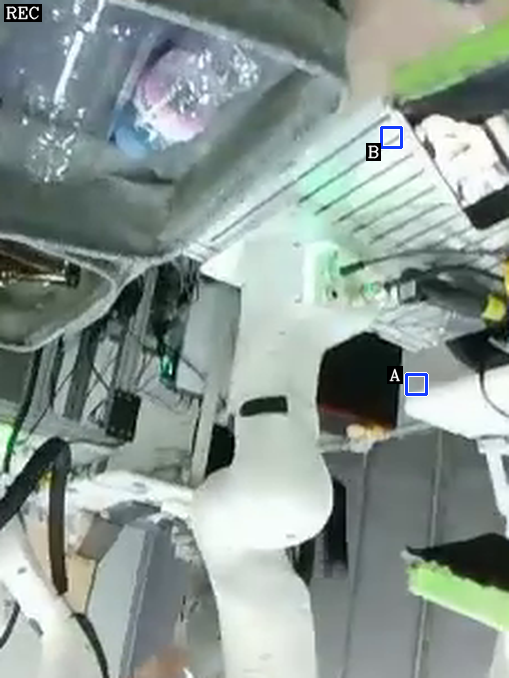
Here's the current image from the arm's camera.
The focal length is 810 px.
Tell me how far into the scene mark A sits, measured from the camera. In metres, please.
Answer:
1.367 metres
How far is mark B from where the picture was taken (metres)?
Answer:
0.816 metres
